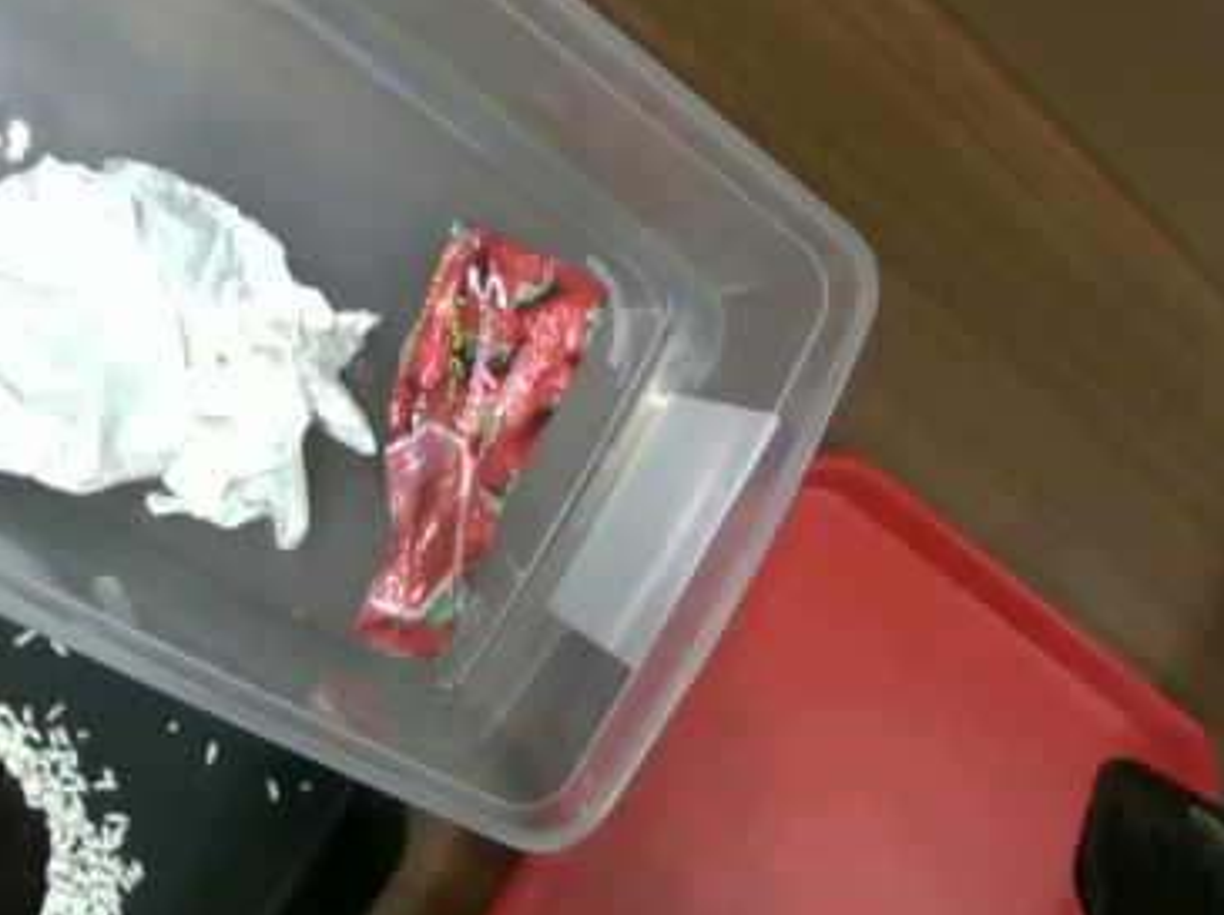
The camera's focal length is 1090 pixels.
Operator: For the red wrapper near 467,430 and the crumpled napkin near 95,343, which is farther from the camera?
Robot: The red wrapper.
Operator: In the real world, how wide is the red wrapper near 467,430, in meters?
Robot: ~0.045 m.
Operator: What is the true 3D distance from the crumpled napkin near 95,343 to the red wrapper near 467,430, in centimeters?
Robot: ~11.2 cm.
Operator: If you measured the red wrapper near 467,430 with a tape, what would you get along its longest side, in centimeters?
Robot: ~13.5 cm.
